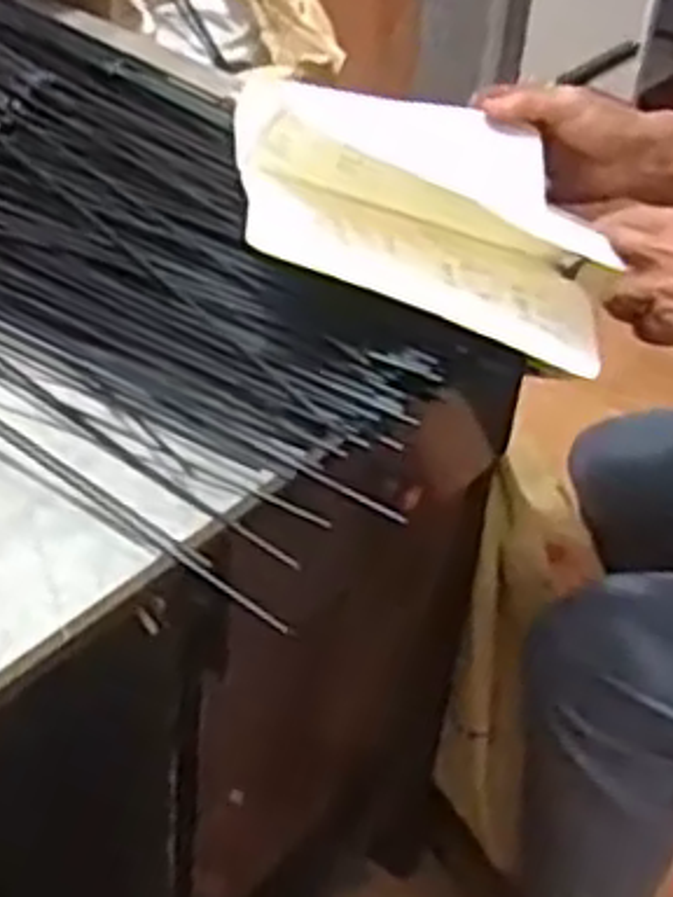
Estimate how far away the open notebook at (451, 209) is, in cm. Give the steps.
Edge pixels: (233, 111), (620, 273)
Actual size ~ 24.7 cm
Size in the image = sqrt((620 - 233)**2 + (273 - 111)**2) = 420 px
Focal length ~ 1300 px
Depth = focal length * actual size / size in the image = 1300 * 24.7 / 420 = 76.5 cm
